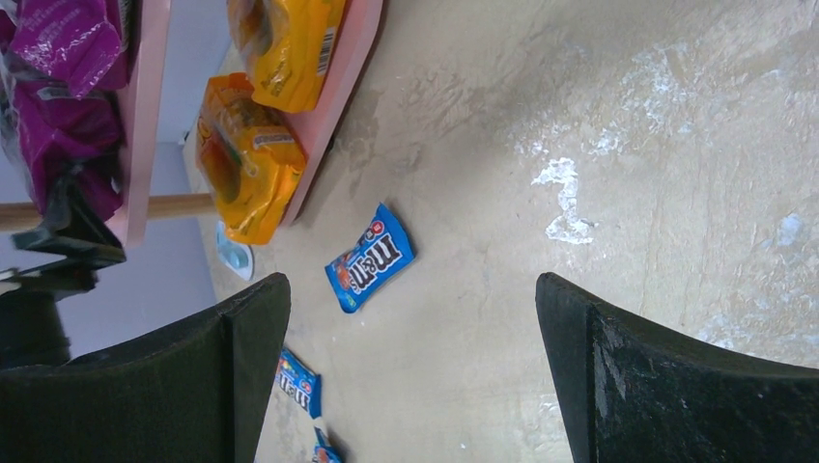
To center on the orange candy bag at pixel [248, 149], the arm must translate left.
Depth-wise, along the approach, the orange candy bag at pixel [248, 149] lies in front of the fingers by 10.5 inches.
